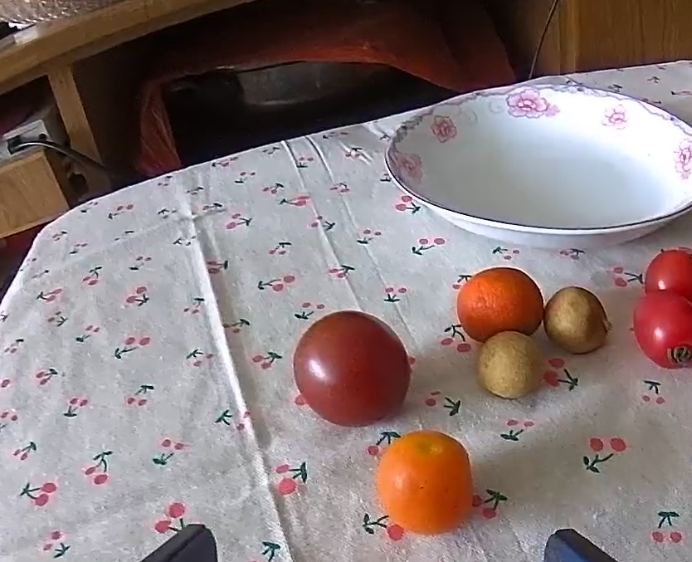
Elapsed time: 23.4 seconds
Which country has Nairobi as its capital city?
Nairobi is the capital city of Kenya.

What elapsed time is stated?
The stated elapsed time is 23.4 seconds.

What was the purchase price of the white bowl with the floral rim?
Cannot be determined from the photo.

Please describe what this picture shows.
The picture shows several round red, orange and brown fruits or vegetables beside a white floral dish on a table covered with a cherry-print cloth, with gripper tips visible at the bottom edge.

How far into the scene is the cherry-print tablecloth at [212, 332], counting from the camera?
The distance from the camera to the cherry-print tablecloth at [212, 332] is 28.3 centimetres.

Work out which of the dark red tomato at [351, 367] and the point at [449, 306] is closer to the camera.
The nearer to the camera, of the dark red tomato at [351, 367] and the point at [449, 306], is the dark red tomato at [351, 367].

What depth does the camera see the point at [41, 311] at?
From the viewpoint of this photo, the point at [41, 311] is 32.6 centimetres away.

